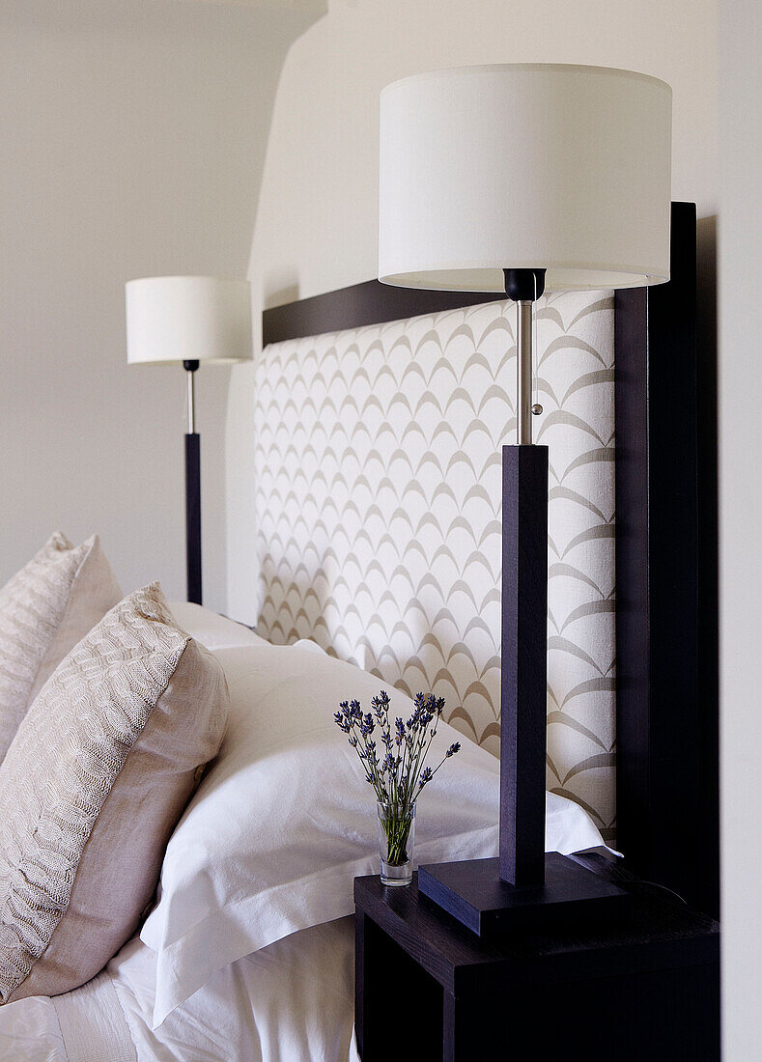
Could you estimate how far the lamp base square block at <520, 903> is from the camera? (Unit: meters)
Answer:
It's about 1.324 m away.
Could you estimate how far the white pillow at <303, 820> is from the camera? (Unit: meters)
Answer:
It's about 1.437 m away.
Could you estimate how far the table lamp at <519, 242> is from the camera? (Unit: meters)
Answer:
It's about 1.280 m away.
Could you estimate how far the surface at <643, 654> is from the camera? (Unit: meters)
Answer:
It's about 1.513 m away.
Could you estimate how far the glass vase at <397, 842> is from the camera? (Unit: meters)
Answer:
It's about 1.418 m away.
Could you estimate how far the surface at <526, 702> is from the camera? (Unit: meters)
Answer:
It's about 1.344 m away.
